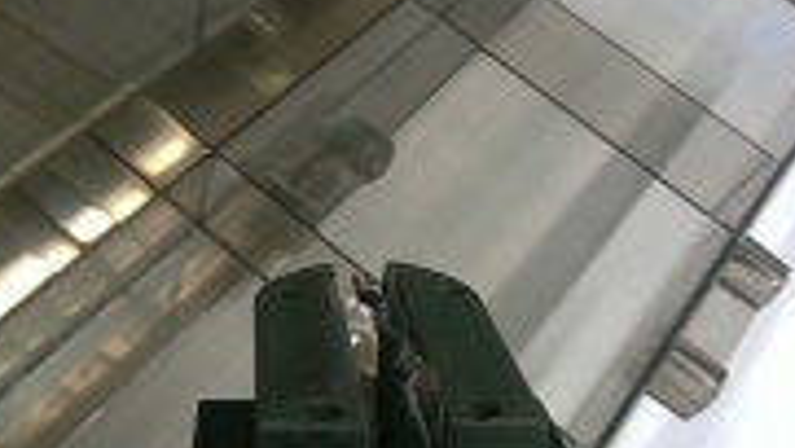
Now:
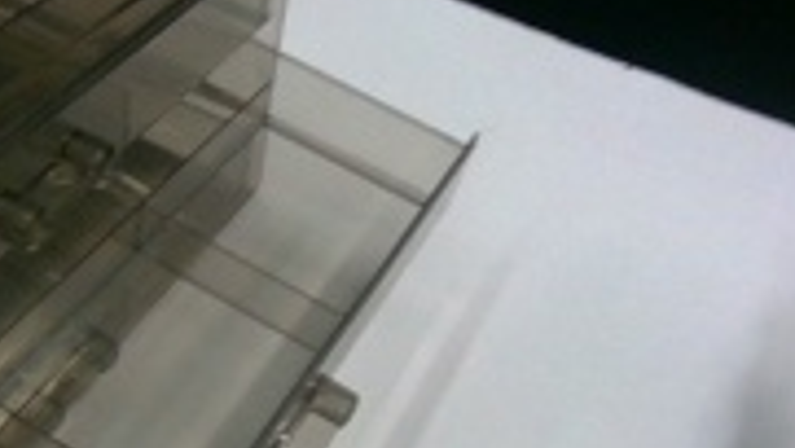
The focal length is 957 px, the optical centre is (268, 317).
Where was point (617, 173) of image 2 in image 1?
out of view
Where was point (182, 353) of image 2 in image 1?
[455, 175]
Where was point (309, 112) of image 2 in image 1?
out of view
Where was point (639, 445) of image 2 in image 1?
out of view
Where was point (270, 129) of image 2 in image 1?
out of view
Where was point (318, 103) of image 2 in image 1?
out of view
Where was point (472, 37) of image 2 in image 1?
out of view
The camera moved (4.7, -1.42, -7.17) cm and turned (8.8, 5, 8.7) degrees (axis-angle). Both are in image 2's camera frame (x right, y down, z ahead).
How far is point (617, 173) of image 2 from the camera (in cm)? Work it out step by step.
In image 1: out of view, so can't triangulate
Depth by eye ≈ 38.2 cm
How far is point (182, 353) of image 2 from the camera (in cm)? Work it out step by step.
In image 1: (455, 175)
Lens distortion: small
Without the rotation = (455, 175) rotated by (-8.8, -5, -8.7) degrees = (356, 304)
Disparity in x = 356 - 182 = 174 px
Pixels from centre = 356 - 268 = 88 px
Depth = (focal length × move right - pixels from centre × move ahead) / disparity = (957 × 4.7 - 88 × (-7.17)) / 174 = (4497.9 - (-630.96)) / 174 = 5128.86 / 174 = 29.5 cm
